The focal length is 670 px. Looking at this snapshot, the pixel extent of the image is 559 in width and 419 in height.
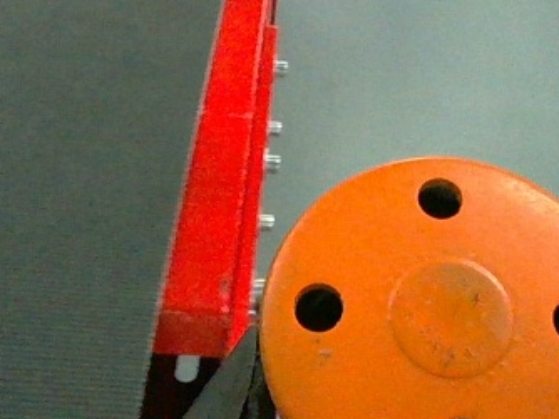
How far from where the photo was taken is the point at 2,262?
0.308 meters

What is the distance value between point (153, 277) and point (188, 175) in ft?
0.214

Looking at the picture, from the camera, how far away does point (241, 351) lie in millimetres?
81

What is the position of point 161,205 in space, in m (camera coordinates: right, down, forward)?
(-0.057, -0.003, 0.335)

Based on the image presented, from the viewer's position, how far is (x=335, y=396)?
0.072 metres

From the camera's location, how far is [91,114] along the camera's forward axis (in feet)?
1.228

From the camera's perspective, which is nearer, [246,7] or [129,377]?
[129,377]

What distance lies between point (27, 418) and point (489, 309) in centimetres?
23.5

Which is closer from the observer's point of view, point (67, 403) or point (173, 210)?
point (67, 403)

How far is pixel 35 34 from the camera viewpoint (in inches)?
16.44

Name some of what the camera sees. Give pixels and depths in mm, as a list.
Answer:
- orange cap [451,341]: 71 mm

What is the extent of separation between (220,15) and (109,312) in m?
0.233

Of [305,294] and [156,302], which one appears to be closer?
[305,294]

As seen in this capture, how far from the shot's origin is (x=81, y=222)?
32.6 centimetres

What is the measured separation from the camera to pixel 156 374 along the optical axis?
0.309m

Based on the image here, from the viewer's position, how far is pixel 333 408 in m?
0.071

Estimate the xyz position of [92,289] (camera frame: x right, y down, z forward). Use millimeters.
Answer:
(-80, 34, 302)
